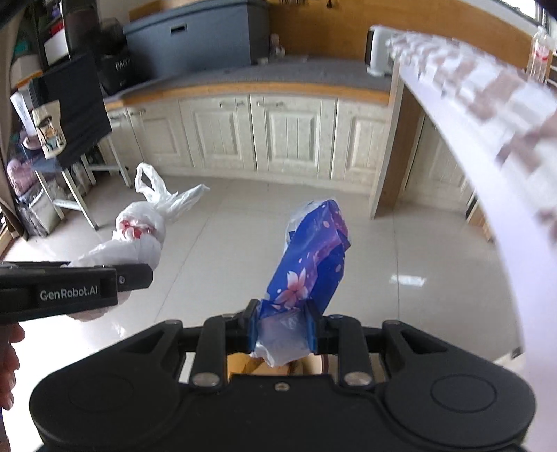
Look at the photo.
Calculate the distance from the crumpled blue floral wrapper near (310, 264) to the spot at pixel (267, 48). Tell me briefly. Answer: Roughly 141.6 cm in a straight line.
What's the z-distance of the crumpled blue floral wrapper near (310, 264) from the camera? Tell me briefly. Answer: The crumpled blue floral wrapper near (310, 264) sits about 13.7 cm away.
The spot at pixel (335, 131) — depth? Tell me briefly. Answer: The spot at pixel (335, 131) sits about 96.0 cm away.
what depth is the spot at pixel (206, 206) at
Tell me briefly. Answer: I'd say 114.5 cm.
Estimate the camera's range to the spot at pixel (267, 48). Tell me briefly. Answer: Maybe 109.8 cm.
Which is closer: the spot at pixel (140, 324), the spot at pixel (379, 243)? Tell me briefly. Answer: The spot at pixel (140, 324), it seems.
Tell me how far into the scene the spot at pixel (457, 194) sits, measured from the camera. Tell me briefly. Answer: Close to 100.0 cm.
